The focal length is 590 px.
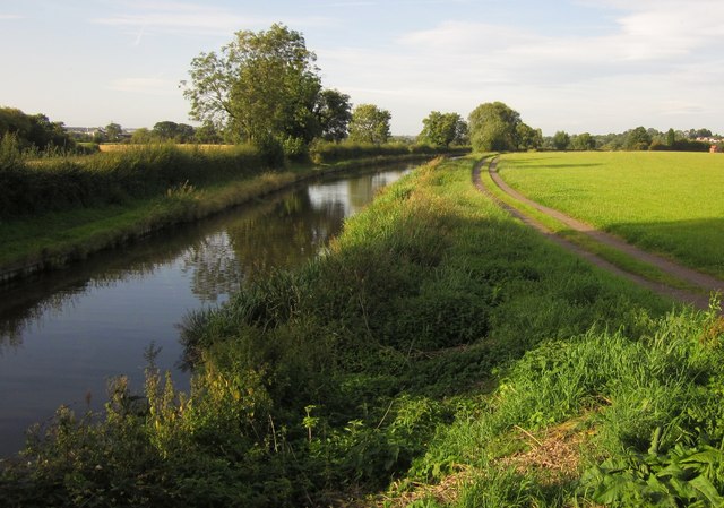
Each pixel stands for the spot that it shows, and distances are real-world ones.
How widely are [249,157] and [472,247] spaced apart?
3407cm

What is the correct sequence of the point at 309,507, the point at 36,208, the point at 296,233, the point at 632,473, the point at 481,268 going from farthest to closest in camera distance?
the point at 296,233, the point at 36,208, the point at 481,268, the point at 309,507, the point at 632,473

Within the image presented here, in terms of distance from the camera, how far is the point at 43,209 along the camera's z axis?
70.0 ft

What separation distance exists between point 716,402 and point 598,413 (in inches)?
40.4

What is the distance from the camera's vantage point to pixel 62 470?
16.8 ft

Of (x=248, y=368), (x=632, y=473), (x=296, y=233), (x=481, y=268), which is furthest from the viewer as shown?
(x=296, y=233)

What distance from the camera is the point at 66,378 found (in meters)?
9.87

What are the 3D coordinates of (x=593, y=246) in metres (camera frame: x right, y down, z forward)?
(6.97, -0.24, 17.75)

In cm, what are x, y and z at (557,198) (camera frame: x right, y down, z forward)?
(1062, -302, 3206)

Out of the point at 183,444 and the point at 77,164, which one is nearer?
the point at 183,444

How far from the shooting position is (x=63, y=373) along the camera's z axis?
1007 centimetres

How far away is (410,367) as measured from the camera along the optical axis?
30.0 ft

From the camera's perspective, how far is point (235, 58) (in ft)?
173

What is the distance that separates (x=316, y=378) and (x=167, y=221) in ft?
66.4

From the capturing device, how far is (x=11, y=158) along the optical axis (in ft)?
66.3

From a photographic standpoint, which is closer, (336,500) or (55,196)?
(336,500)

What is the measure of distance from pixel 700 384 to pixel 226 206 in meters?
29.8

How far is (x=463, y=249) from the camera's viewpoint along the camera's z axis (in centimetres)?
1486

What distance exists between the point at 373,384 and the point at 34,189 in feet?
57.5

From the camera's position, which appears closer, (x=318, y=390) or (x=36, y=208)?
(x=318, y=390)

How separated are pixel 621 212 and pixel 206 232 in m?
18.2

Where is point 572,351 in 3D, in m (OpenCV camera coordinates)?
(2.54, 1.17, 7.08)

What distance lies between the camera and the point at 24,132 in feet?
117
